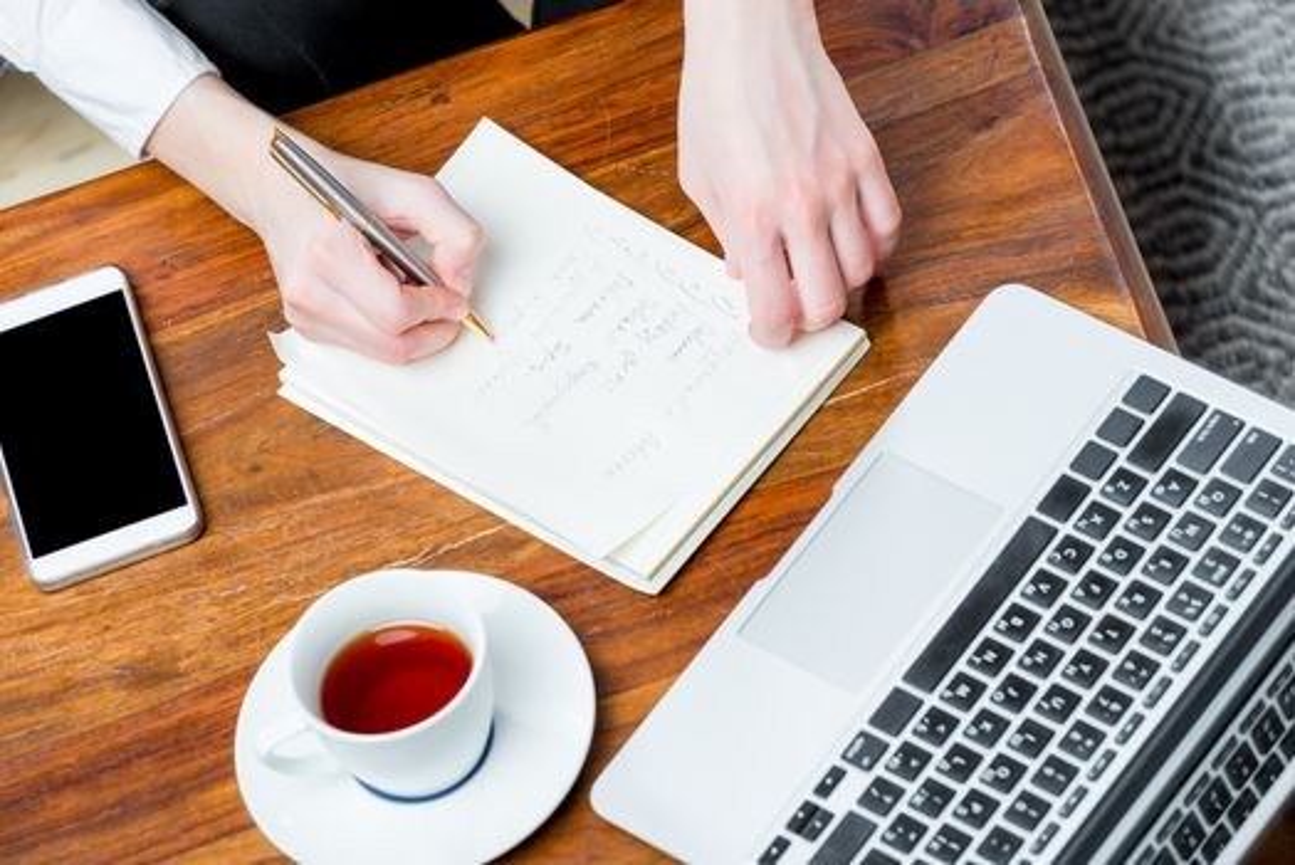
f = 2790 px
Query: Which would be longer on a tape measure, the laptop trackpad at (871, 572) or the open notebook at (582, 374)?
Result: the open notebook
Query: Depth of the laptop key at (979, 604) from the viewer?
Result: approximately 1.20 m
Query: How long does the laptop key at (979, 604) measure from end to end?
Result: approximately 0.09 m
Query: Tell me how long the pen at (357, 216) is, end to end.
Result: approximately 0.14 m
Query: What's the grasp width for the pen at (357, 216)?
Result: approximately 0.01 m
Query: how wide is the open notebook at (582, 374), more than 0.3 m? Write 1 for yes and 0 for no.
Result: 0
